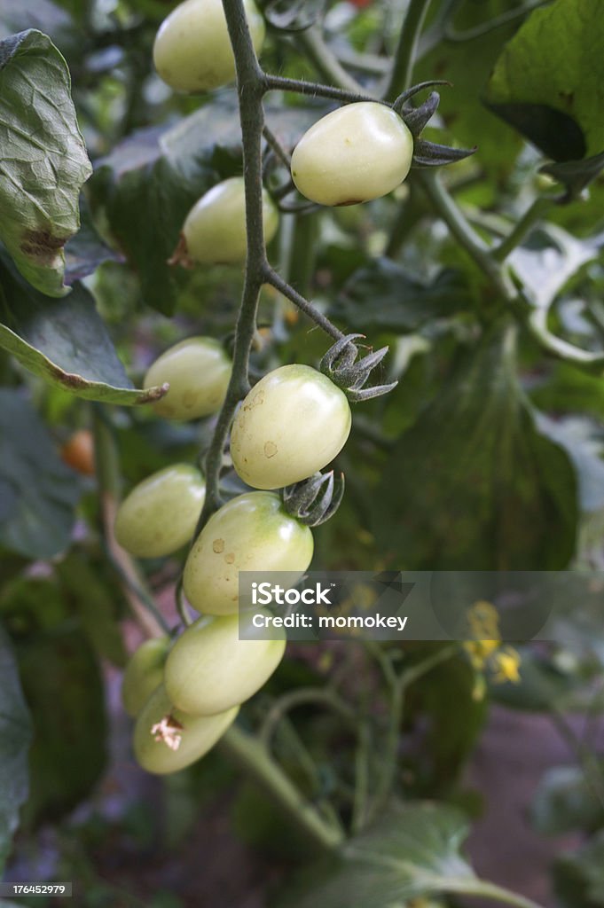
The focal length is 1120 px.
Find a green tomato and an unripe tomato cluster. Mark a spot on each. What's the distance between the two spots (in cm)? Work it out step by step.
Green tomato: pixel (289, 426), depth ≈ 29.3 cm
Unripe tomato cluster: pixel (224, 549), depth ≈ 32.0 cm
Gap in the image plane ≈ 3.9 cm
Depth gap = 32.0 - 29.3 = 2.7 cm
Straight-line distance = sqrt(gap in the image plane^2 + depth gap^2) = sqrt(3.9^2 + 2.7^2) = 4.7 cm
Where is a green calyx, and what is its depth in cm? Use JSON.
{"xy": [419, 121], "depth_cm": 30.7}
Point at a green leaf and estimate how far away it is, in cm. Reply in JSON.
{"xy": [478, 477], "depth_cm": 55.0}
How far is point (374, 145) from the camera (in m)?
0.301
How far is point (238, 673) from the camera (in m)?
0.336
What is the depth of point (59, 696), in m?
0.762
